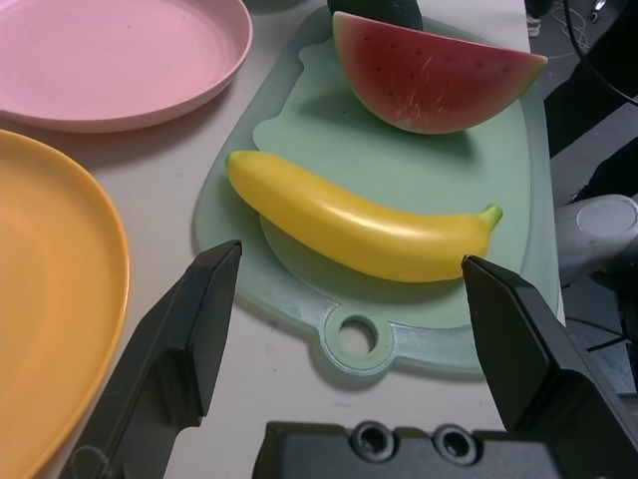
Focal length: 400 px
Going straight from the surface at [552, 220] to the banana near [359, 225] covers 158 millimetres.
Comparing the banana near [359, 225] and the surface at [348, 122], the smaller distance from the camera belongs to the banana near [359, 225].
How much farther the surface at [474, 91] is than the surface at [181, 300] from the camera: 174 millimetres.
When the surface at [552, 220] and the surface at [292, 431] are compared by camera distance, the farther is the surface at [552, 220].
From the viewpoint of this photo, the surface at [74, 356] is 170 millimetres away.
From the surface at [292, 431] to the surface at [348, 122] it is 257 millimetres.
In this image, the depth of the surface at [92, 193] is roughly 203 millimetres.
